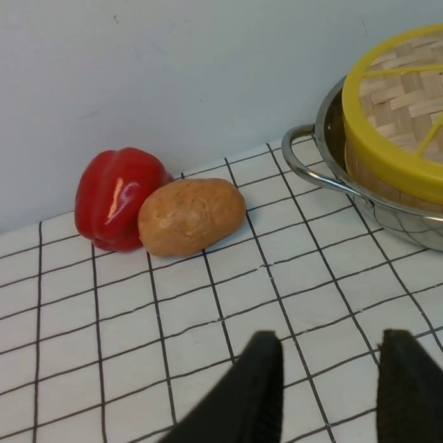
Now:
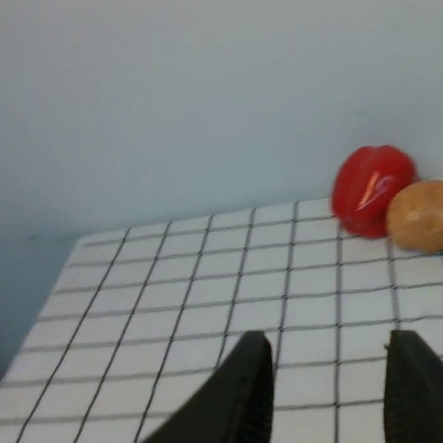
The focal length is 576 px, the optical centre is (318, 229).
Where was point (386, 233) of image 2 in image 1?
[141, 243]
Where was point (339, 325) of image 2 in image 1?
[101, 359]
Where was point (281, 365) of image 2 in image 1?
[40, 424]
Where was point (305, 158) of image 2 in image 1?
[37, 175]
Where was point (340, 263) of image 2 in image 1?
[97, 286]
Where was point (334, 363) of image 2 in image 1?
[99, 406]
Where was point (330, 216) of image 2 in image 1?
[78, 234]
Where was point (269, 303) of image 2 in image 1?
[19, 352]
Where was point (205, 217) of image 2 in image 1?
out of view
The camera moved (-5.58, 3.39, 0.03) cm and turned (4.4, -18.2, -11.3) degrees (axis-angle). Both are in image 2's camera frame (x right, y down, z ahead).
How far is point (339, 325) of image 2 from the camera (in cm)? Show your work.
Match in image 1: (101, 359)
Lens distortion: small
Corrected for the turn = (101, 359) rotated by (-4.4, 18.2, 11.3) degrees = (267, 370)
Disparity in x = 267 − 339 = -72 px
Pixels from centre = 267 − 318 = -51 px
Depth = (focal length × move right − pixels from centre × move ahead) / disparity = (576 × (-5.58) − (-51) × 0.03) / (-72) = (-3214.08 − (-1.53)) / (-72) = -3212.55 / (-72) = 44.6 cm
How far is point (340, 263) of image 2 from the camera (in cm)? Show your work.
Match in image 1: (97, 286)
Lens distortion: small
Corrected for the turn = (97, 286) rotated by (-4.4, 18.2, 11.3) degrees = (277, 301)
Disparity in x = 277 − 340 = -63 px
Pixels from centre = 277 − 318 = -41 px
Depth = (focal length × move right − pixels from centre × move ahead) / disparity = (576 × (-5.58) − (-41) × 0.03) / (-63) = (-3214.08 − (-1.23)) / (-63) = -3212.85 / (-63) = 51.0 cm
